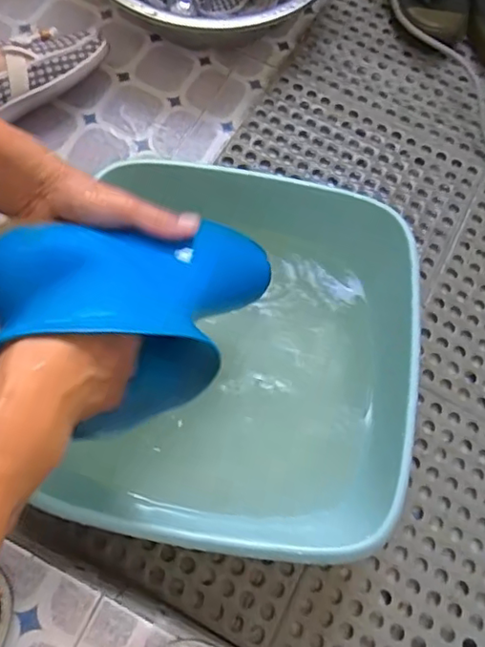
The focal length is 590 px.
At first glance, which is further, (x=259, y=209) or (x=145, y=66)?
(x=145, y=66)

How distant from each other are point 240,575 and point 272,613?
0.041 m

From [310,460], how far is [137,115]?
46.2 cm

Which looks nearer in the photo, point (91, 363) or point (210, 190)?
point (91, 363)

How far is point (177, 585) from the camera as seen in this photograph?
0.547m

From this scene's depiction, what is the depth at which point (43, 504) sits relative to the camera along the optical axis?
17.82 inches

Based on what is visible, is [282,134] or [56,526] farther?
[282,134]

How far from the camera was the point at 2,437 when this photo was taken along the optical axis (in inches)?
11.51

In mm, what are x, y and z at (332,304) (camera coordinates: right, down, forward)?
(89, -20, 589)

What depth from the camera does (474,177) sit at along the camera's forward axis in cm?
70.4

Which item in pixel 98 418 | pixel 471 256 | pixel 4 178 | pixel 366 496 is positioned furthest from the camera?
pixel 471 256

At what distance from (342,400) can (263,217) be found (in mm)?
191

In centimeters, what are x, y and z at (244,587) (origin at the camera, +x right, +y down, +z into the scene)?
(0.2, 23.2, 54.7)

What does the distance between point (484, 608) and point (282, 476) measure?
8.70 inches

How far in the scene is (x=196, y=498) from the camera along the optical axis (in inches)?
20.89

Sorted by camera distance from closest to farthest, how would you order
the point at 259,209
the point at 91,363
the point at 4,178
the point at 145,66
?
1. the point at 91,363
2. the point at 4,178
3. the point at 259,209
4. the point at 145,66

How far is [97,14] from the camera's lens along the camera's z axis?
76.8 centimetres

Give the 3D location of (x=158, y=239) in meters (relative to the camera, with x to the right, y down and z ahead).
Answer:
(-0.065, -0.066, 0.452)

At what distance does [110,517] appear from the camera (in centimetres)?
45.1

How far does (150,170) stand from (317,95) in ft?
0.961

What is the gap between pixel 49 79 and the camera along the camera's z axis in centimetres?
65.1

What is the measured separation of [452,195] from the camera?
2.284 feet

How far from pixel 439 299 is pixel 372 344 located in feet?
0.428
